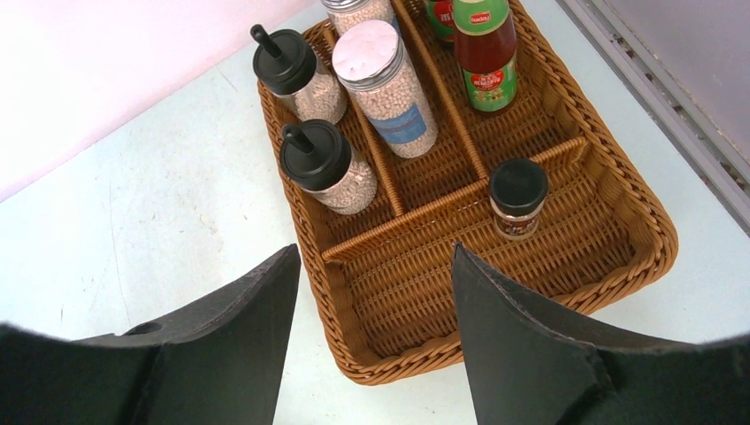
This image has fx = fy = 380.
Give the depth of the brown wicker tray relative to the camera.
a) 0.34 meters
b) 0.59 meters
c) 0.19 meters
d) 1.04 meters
a)

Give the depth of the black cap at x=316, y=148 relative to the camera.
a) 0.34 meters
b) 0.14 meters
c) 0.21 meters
a)

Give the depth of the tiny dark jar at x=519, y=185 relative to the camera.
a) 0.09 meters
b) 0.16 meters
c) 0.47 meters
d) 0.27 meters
d)

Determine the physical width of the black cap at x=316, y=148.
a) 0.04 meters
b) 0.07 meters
b)

